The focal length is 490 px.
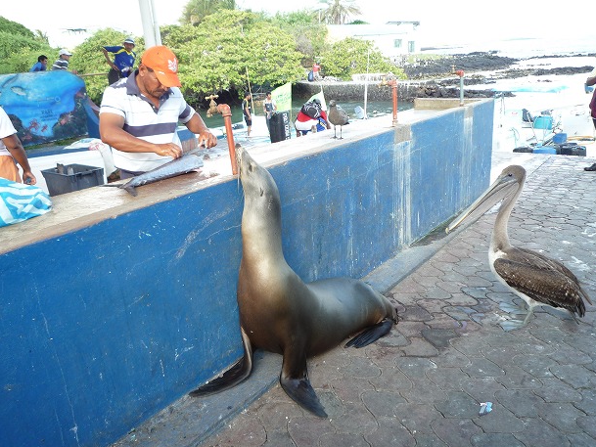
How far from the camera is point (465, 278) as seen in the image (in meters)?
5.14

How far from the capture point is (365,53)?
46.7 meters

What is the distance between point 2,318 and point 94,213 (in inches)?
28.7

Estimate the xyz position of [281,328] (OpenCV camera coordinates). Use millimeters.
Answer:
(-113, 712, 3302)

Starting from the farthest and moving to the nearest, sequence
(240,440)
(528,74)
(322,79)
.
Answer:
(528,74) → (322,79) → (240,440)

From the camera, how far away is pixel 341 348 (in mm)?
3870

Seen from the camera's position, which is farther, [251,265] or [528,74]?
[528,74]

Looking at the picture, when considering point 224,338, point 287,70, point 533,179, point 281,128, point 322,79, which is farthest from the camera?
point 322,79

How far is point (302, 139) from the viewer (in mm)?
5466

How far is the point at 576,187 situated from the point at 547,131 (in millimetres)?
10836

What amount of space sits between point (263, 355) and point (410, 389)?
1128 mm

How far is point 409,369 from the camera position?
359 centimetres

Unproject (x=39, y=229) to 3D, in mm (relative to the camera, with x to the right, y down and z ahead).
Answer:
(-1379, 31, 2591)

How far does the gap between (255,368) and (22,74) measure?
8697 millimetres

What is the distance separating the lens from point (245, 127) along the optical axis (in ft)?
62.3

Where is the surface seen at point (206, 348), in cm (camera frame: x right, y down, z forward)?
(-65, 88, 341)

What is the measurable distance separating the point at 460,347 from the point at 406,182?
2.29m

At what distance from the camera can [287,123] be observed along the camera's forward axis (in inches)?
475

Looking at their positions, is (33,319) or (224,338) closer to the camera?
(33,319)

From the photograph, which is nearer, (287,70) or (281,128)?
(281,128)

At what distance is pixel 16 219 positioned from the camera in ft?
9.17

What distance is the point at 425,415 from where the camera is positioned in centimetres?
310

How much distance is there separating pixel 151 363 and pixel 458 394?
204 cm
